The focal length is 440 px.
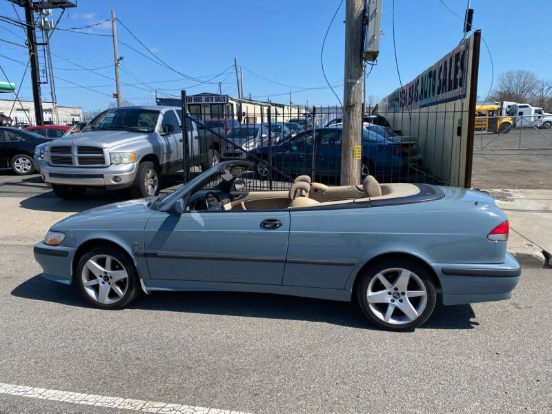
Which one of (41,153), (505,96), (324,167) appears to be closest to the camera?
(41,153)

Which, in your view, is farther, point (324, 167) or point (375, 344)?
point (324, 167)

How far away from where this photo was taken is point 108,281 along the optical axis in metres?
4.18

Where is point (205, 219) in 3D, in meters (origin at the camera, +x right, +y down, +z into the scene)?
(-0.64, 0.11, 3.98)

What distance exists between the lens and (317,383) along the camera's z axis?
9.82 feet

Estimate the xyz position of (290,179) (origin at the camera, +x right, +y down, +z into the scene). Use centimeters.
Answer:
(23, -44, 688)

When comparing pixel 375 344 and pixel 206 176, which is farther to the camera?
pixel 206 176

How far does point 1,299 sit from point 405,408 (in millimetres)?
4099

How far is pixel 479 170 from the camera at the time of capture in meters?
14.7

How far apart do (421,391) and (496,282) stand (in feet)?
4.02

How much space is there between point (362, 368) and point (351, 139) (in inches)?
166

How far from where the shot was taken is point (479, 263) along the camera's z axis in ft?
11.7

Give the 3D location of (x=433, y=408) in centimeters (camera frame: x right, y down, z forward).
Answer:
(97, 124, 271)

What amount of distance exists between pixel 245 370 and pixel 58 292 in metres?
2.64

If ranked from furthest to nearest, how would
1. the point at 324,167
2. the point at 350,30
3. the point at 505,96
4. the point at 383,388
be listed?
the point at 505,96 > the point at 324,167 > the point at 350,30 > the point at 383,388

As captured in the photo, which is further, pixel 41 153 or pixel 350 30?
pixel 41 153

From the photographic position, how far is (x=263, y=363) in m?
3.28

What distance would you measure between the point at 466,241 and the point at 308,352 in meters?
1.53

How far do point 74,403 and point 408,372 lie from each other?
7.34 feet

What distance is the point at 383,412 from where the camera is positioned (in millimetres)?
2684

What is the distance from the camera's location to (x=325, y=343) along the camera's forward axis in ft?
11.7

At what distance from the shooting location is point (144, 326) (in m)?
3.90

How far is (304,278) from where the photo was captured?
3.81m
